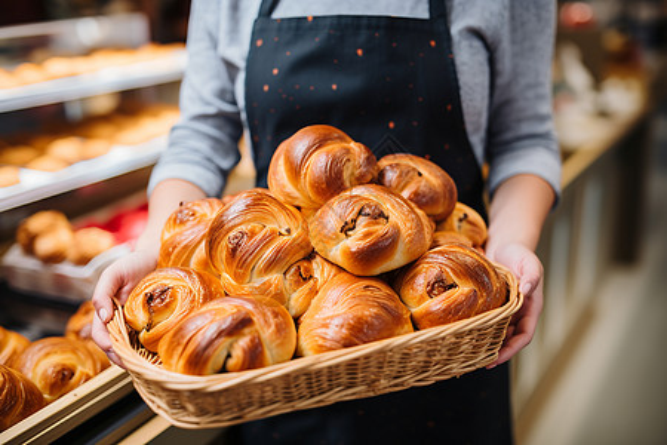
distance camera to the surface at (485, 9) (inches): 40.9
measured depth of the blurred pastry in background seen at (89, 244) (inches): 64.2
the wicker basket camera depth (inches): 31.5
